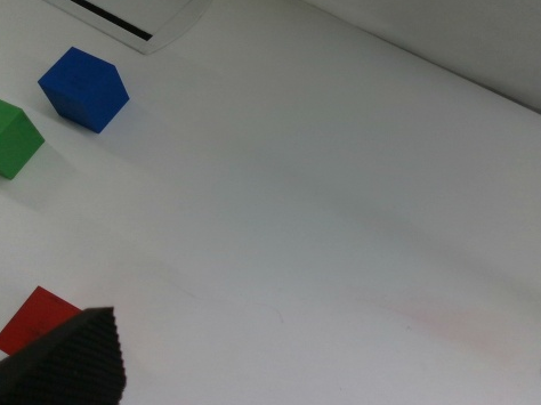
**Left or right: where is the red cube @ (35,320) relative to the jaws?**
Left.

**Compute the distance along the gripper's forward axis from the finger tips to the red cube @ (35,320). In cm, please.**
22.6 cm.

